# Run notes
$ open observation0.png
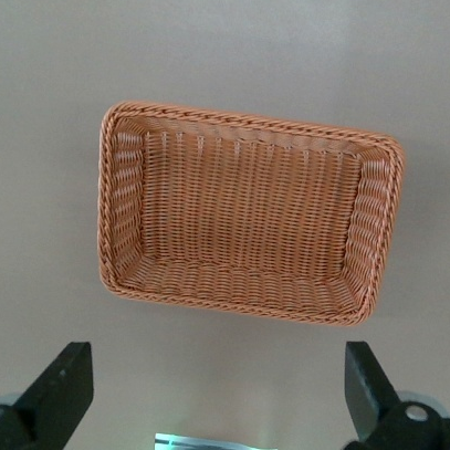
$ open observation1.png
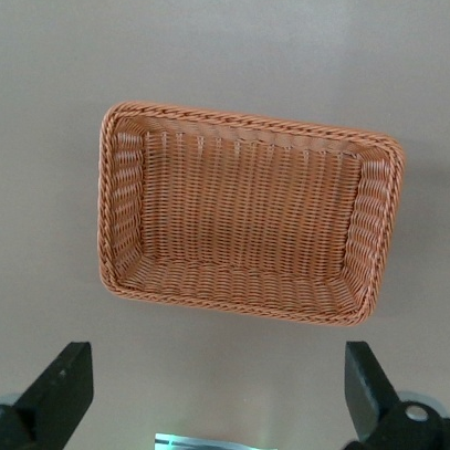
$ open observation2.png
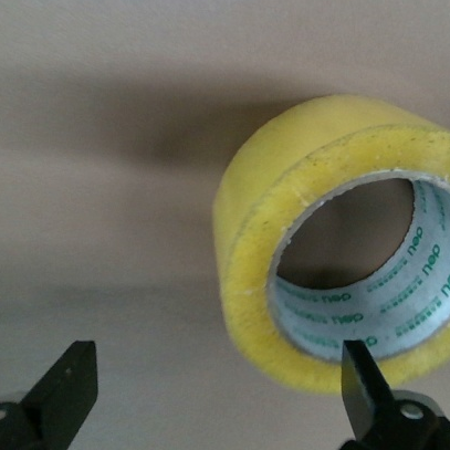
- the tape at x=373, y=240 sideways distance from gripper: right: 70 millimetres
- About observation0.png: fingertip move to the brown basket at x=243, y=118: right: 7 millimetres, up: 112 millimetres and forward: 318 millimetres
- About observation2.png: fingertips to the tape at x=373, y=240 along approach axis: 41 millimetres
